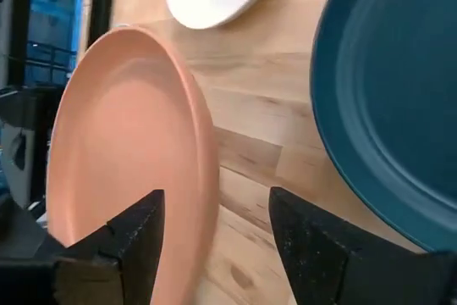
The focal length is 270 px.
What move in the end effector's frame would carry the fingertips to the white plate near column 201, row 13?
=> right: 0.1 inches, up: 3.8 inches, forward: 10.9 inches
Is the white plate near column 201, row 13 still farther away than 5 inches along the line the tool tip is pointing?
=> yes
